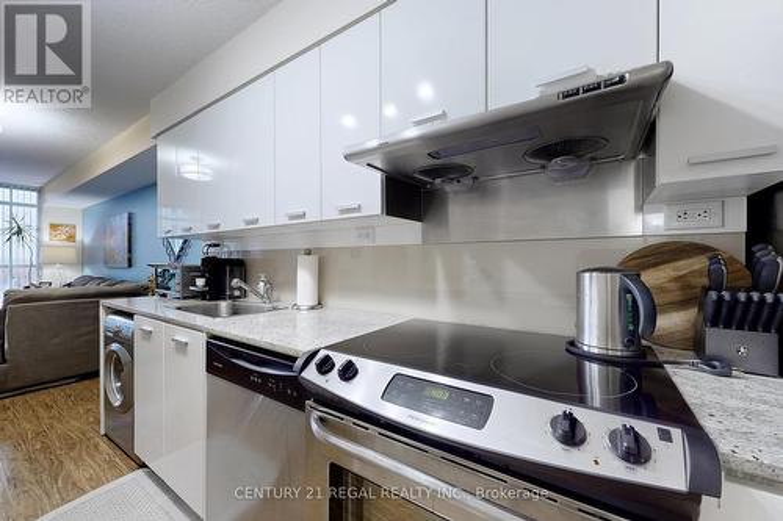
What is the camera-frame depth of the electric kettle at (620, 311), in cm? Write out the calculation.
Opposite edges: (615, 267), (615, 356)
Physical size across the line of sight ≈ 22.4 cm
Size in pixels = 356 - 267 = 89 px
Focal length ≈ 330 px
Distance = focal length · physical size / size in pixels = 330 · 22.4 / 89 = 83.1 cm
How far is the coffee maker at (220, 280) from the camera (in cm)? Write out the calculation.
Opposite edges: (202, 274), (246, 274)
Physical size across the line of sight ≈ 29.3 cm
Size in pixels = 246 - 202 = 44 px
Distance = focal length · physical size / size in pixels = 330 · 29.3 / 44 = 219.8 cm
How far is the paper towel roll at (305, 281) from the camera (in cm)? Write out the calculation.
Opposite edges: (307, 253), (306, 308)
Physical size across the line of sight ≈ 29.1 cm
Size in pixels = √((307 - 306)² + (308 - 253)²) = 55 px
Distance = focal length · physical size / size in pixels = 330 · 29.1 / 55 = 174.6 cm
